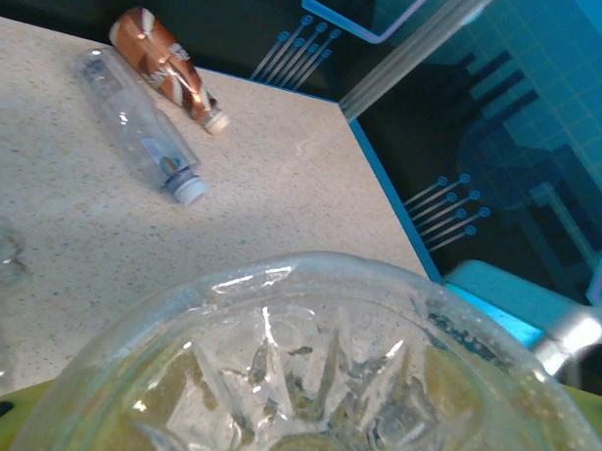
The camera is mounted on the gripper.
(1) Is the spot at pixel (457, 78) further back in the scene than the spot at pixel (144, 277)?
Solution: yes
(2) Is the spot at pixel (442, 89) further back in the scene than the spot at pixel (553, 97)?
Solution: yes
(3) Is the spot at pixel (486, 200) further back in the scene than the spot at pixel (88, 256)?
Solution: yes
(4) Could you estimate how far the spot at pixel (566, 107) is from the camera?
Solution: about 61.1 centimeters
